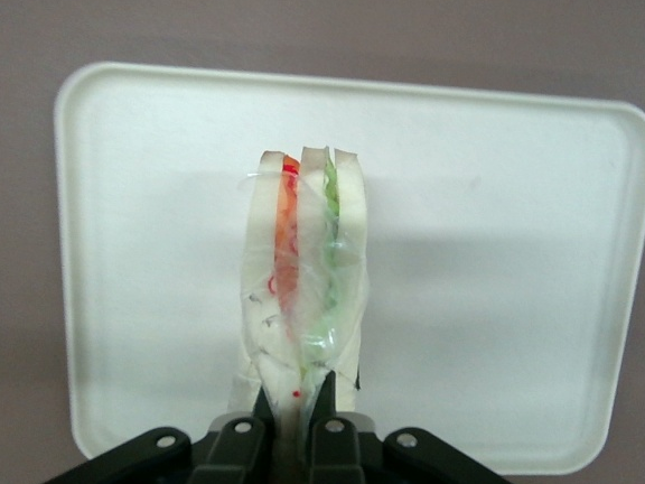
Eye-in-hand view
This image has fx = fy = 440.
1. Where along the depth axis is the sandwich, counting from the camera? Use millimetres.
~144 millimetres.
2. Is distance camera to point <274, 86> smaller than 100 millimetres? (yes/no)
No.
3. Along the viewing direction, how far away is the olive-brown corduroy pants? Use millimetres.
I don't see any olive-brown corduroy pants in this image.
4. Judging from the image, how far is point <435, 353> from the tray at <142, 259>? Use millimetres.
~208 millimetres.
